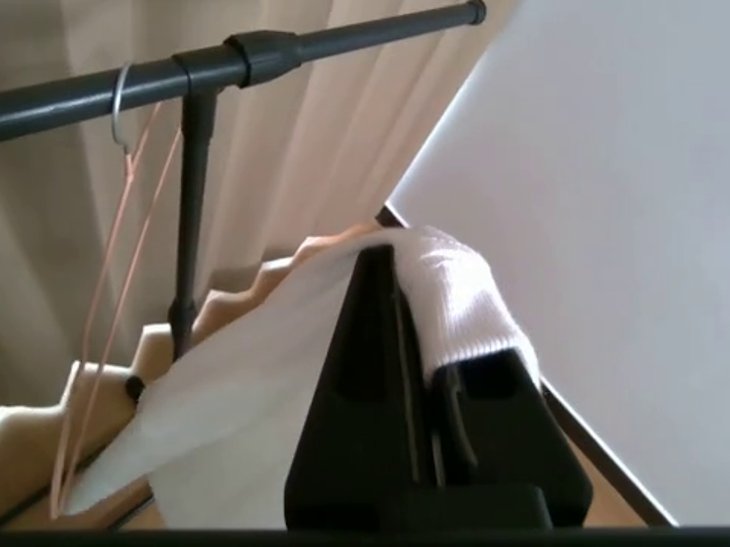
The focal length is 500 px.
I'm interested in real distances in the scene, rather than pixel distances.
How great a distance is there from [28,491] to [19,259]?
0.66 meters

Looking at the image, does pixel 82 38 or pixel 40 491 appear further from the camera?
pixel 40 491

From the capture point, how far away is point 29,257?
834 mm

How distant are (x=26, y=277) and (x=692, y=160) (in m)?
1.34

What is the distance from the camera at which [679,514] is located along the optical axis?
1574 millimetres

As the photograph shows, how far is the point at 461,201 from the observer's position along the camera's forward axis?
1.56 metres

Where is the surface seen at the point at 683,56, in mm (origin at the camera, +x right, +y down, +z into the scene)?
(649, -442, 1002)

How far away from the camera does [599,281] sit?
1366 millimetres

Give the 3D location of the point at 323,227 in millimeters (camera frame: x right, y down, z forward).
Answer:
(-131, -146, 1572)

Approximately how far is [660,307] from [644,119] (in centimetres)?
49.1

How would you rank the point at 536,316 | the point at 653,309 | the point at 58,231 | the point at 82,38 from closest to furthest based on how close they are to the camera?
the point at 82,38 < the point at 58,231 < the point at 653,309 < the point at 536,316

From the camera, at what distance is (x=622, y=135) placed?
1.15 m

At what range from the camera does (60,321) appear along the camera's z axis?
41.51 inches

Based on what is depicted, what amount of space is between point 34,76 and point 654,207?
4.035 ft

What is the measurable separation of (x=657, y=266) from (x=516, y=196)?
406 mm

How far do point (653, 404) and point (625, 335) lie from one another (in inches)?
9.55

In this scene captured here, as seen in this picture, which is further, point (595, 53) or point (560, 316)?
point (560, 316)

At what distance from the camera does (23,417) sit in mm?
1211

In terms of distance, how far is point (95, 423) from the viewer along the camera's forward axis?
1256 millimetres

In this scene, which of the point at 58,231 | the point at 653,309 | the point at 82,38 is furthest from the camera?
the point at 653,309

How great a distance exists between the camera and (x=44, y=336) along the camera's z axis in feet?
3.31

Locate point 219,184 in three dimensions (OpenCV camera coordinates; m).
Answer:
(-0.285, -0.175, 0.982)

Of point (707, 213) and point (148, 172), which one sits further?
point (707, 213)
